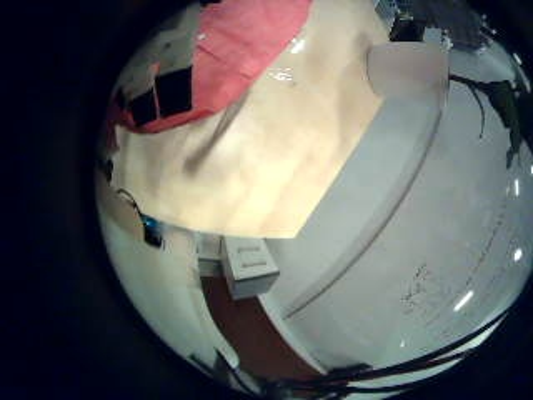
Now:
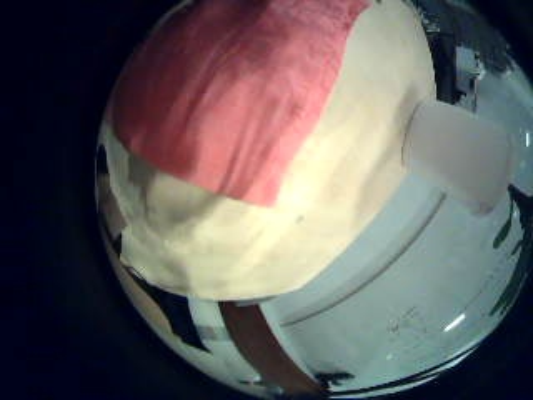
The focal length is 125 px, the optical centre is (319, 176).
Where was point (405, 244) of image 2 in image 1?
[400, 199]
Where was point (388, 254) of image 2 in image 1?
[385, 211]
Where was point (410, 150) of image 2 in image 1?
[372, 70]
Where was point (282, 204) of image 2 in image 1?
[285, 65]
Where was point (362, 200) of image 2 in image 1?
[342, 102]
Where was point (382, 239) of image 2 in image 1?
[376, 198]
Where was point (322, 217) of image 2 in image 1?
[311, 96]
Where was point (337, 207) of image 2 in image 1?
[322, 93]
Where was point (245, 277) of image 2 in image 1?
[237, 161]
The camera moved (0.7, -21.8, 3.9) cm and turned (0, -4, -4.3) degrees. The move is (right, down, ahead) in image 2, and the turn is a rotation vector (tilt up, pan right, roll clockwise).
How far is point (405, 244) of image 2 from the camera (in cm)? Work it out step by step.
In image 1: (400, 199)
Lens distortion: too large to triangulate
Depth by eye ≈ 56.4 cm
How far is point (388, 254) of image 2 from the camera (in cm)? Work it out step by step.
In image 1: (385, 211)
Lens distortion: too large to triangulate
Depth by eye ≈ 59.8 cm
